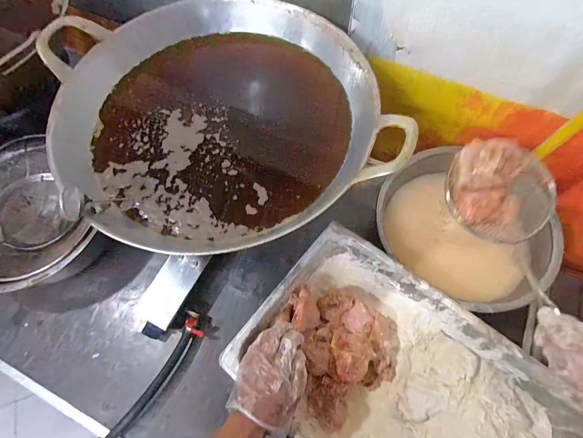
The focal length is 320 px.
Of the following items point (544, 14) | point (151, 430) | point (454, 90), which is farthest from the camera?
point (454, 90)

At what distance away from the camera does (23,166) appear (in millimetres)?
698

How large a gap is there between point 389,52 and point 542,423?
0.749 meters

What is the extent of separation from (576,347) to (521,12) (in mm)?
537

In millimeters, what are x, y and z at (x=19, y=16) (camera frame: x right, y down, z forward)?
(-727, -544, 838)

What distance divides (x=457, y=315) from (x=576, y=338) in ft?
0.597

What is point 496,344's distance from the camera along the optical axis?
0.524 metres

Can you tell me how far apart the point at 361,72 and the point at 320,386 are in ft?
1.891

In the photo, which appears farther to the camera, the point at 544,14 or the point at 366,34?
the point at 366,34

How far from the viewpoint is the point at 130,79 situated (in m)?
0.632

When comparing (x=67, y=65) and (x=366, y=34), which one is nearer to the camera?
(x=67, y=65)

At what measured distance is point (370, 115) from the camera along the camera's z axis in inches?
20.58

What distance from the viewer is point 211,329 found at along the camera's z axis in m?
0.696

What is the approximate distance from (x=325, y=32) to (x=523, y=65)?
38.4 cm

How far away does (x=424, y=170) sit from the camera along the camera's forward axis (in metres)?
0.675

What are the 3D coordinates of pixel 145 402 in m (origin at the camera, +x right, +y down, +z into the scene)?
(-0.274, 0.344, 0.603)

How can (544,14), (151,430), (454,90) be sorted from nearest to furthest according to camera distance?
(544,14) < (151,430) < (454,90)

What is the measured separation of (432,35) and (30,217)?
92.7cm

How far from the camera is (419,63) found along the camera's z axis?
661mm

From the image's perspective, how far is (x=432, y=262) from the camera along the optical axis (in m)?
0.704

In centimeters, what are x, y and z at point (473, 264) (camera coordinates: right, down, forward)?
(38.8, 9.6, 67.1)

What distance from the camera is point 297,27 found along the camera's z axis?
2.061 feet

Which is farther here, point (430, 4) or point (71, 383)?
point (71, 383)
